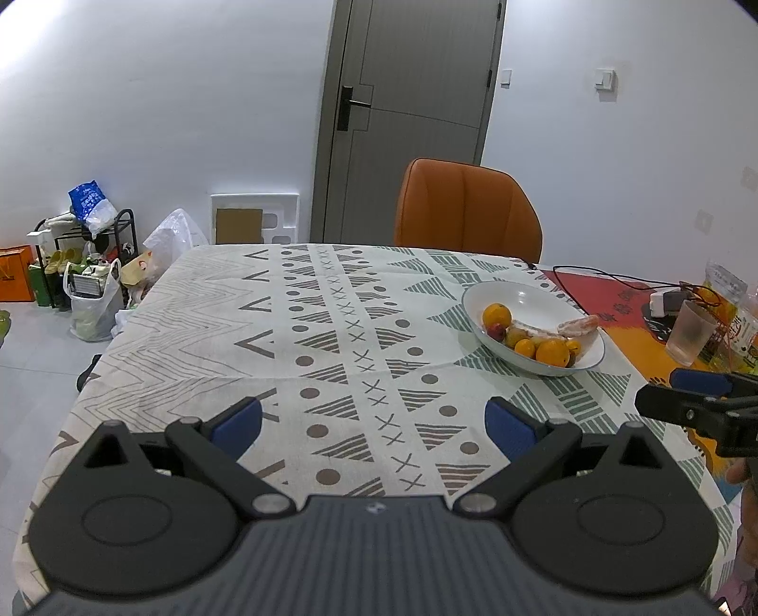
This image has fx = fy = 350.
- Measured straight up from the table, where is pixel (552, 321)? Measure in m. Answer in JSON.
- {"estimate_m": 0.015}
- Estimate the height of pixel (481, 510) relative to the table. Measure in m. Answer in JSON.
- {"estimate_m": 0.182}
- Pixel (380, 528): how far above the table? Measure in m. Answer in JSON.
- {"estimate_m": 0.182}
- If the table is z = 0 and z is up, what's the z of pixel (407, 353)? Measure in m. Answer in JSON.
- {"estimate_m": 0.000}
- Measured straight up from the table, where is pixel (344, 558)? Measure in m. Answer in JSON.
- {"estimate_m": 0.184}
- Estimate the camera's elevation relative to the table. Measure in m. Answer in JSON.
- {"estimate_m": 0.240}
